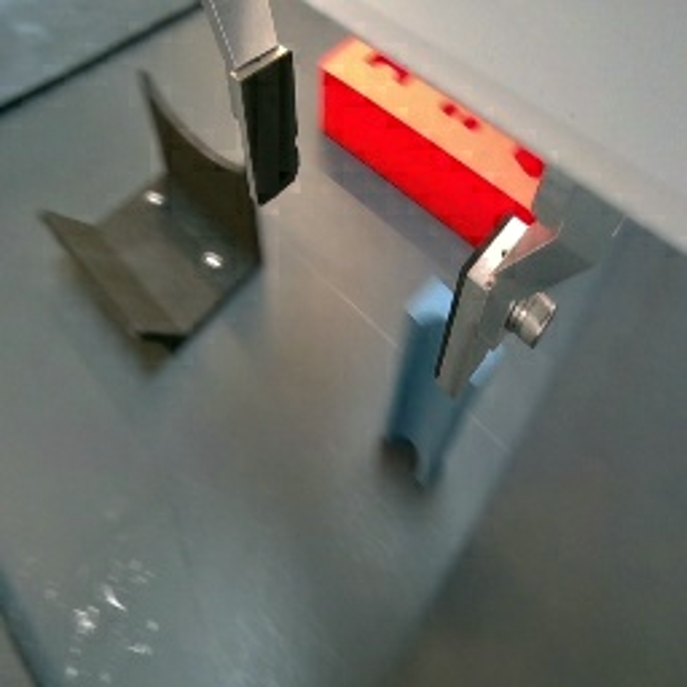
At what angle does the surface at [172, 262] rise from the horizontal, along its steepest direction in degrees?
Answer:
1
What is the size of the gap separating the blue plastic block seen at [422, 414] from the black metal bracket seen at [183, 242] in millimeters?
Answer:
135
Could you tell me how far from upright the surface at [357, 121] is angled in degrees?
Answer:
1
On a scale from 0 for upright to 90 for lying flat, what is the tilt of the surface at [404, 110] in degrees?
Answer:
88
